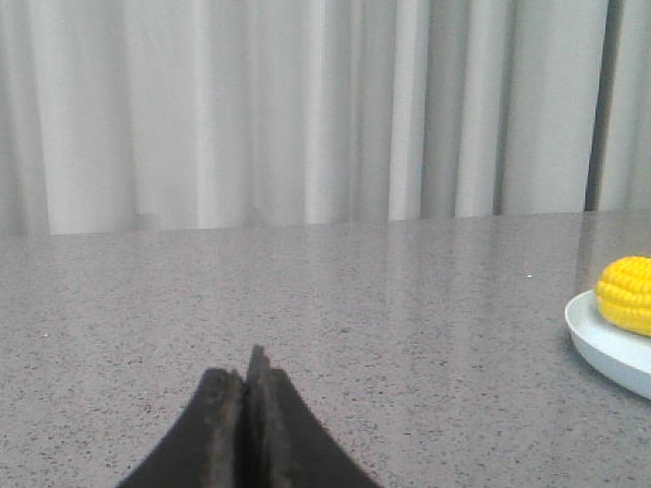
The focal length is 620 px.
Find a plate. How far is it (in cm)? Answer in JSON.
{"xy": [621, 362], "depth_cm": 32.8}
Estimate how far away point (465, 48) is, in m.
0.725
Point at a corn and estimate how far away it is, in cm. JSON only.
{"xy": [623, 286], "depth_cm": 39.7}
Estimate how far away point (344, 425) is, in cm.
31.6
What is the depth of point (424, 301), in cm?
48.6
